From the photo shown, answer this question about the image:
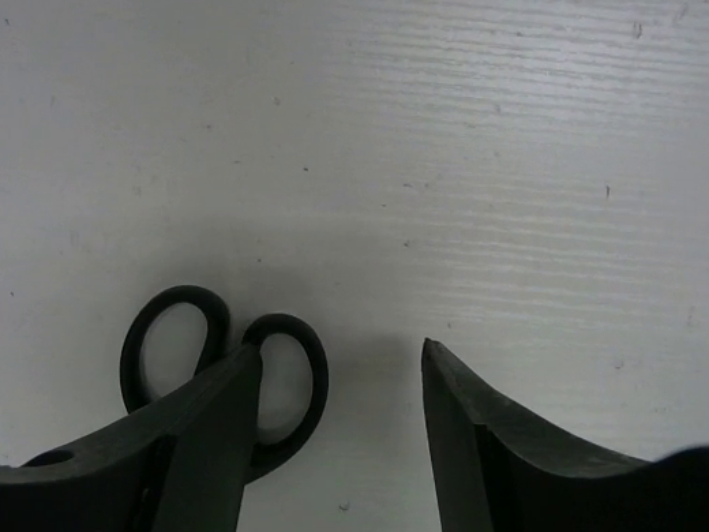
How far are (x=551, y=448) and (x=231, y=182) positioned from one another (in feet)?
0.39

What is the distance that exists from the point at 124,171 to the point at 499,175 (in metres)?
0.11

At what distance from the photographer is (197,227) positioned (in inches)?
6.46

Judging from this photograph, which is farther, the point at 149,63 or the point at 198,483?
the point at 149,63

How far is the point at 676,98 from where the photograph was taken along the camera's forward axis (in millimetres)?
153

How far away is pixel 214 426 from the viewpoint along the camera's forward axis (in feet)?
0.33

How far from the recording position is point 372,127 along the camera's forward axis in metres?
0.16

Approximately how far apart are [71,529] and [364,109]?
0.425 ft

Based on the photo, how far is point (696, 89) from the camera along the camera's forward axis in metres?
0.15

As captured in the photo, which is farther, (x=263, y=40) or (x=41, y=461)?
(x=263, y=40)

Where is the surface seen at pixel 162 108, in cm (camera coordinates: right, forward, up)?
(-5.6, 15.9, 4.6)

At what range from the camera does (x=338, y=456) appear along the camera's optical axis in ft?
0.57

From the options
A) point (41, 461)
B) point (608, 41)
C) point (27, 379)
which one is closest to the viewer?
point (41, 461)

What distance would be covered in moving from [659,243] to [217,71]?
0.458ft

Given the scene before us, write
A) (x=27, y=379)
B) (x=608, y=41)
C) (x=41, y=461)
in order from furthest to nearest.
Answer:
(x=27, y=379)
(x=608, y=41)
(x=41, y=461)

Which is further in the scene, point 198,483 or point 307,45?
point 307,45

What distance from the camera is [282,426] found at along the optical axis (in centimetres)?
17.2

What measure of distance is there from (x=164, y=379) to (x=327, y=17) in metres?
0.12

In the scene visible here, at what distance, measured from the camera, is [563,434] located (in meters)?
0.08

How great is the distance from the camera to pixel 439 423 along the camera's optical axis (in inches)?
4.40

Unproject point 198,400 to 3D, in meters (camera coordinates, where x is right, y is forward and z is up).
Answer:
(-0.029, 0.100, -0.025)

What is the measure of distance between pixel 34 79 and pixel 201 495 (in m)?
0.13

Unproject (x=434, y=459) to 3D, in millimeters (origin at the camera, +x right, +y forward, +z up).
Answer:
(18, 122, -44)
